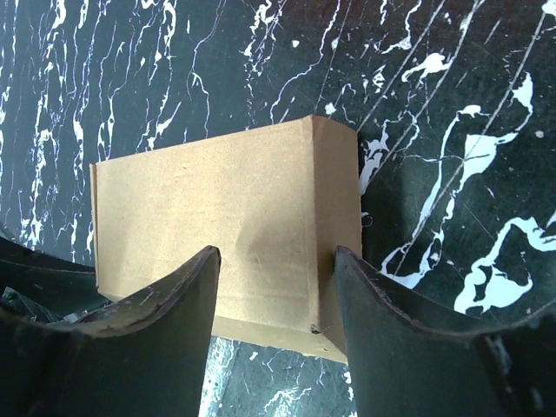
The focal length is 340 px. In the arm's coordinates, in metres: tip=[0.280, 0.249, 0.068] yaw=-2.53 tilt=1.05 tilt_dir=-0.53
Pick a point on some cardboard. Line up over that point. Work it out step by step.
Cardboard: pixel (267, 195)
Going straight down, the gripper lands at: (278, 256)
Offset right in the image ≈ -0.005 m
Offset up in the image ≈ 0.027 m
Image right, in the arm's axes = (cos(yaw), sin(yaw)) = (cos(-2.53), sin(-2.53)) = (-0.819, -0.574)
Image up, in the arm's axes = (-sin(yaw), cos(yaw)) = (0.574, -0.819)
Move = offset right · image right + offset up · image up = -0.005 · (-0.819, -0.574) + 0.027 · (0.574, -0.819) = (0.020, -0.019) m
New position = tip + move = (0.280, 0.249) + (0.020, -0.019) = (0.300, 0.230) m
Length of the move = √(0.020² + (-0.019)²) = 0.028 m
Lined up already (within 0.02 m)? 0.028 ≥ 0.02, so no
